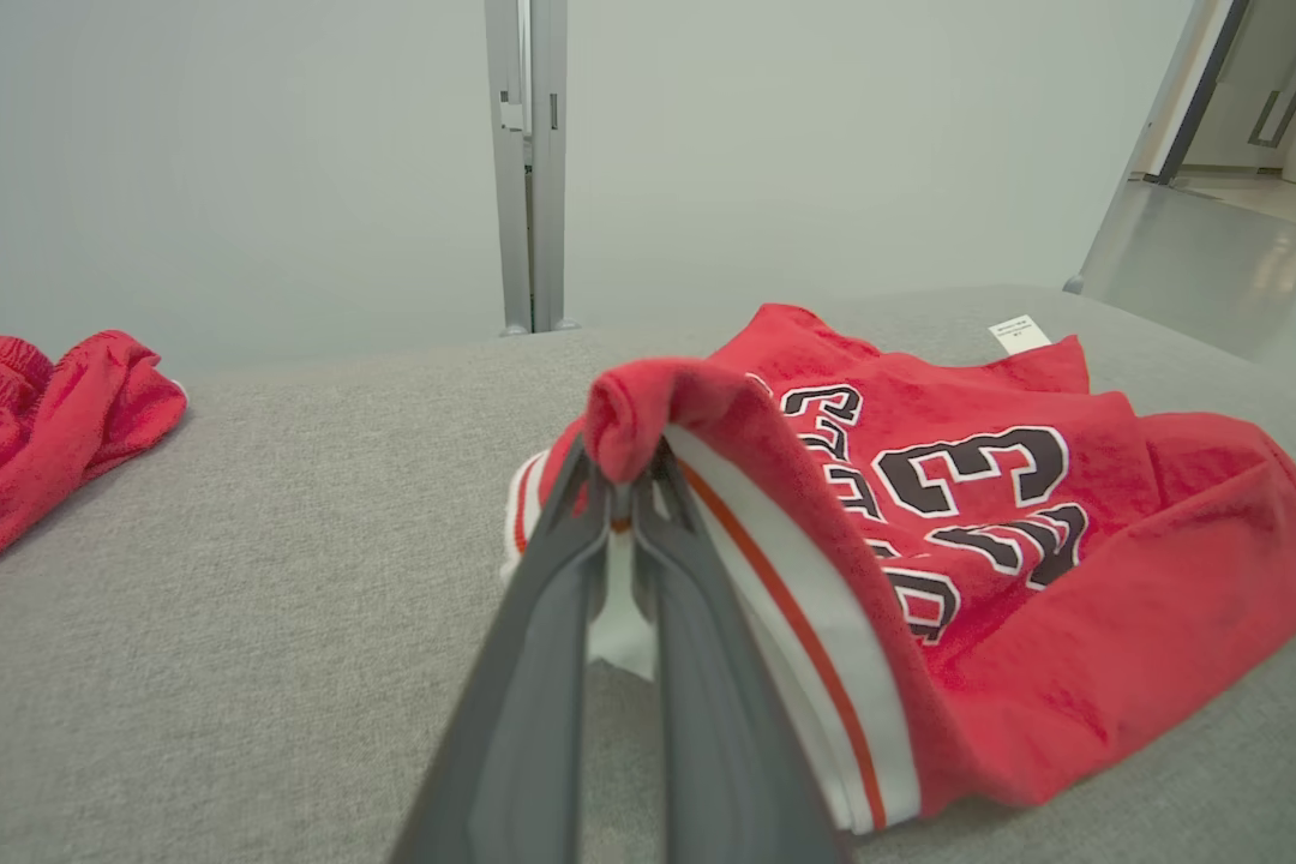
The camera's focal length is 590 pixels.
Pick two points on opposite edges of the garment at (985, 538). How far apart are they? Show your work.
Actual span ≈ 23.9 cm
Edge pixels: (812, 314), (1143, 744)
Span in the image = √((1143 - 812)² + (744 - 314)²) = 543 px
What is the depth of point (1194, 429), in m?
0.24
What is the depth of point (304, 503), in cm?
25.5
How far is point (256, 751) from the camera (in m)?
0.17
